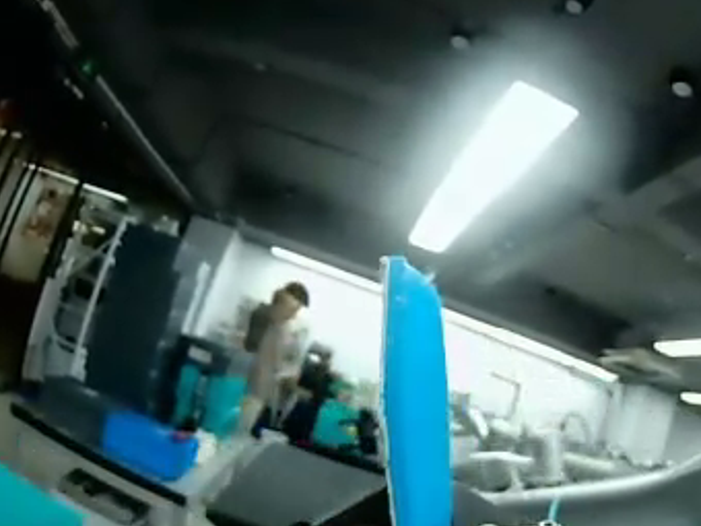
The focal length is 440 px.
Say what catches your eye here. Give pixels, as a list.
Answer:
- insole [413,446]

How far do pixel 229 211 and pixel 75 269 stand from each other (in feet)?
6.78

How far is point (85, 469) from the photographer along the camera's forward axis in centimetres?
111.1

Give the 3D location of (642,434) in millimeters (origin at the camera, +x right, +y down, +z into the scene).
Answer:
(3875, 2210, 4552)

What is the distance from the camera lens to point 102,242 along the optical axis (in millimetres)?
4153

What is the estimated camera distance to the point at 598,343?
461.5cm

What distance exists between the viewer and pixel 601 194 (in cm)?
258.0

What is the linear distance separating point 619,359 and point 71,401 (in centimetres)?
529.8

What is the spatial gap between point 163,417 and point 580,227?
294.2cm

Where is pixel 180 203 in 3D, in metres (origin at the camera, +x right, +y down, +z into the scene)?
(-2.195, -0.817, 5.298)

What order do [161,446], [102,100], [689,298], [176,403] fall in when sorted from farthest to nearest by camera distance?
1. [102,100]
2. [689,298]
3. [176,403]
4. [161,446]

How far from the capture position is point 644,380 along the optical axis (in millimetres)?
4660

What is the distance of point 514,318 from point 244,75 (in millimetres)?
3843

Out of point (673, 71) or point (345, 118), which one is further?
point (345, 118)

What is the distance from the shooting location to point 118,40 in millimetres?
3012

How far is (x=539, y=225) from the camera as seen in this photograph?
3284 millimetres

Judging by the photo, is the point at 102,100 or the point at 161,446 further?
the point at 102,100

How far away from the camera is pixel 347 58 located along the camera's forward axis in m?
2.80
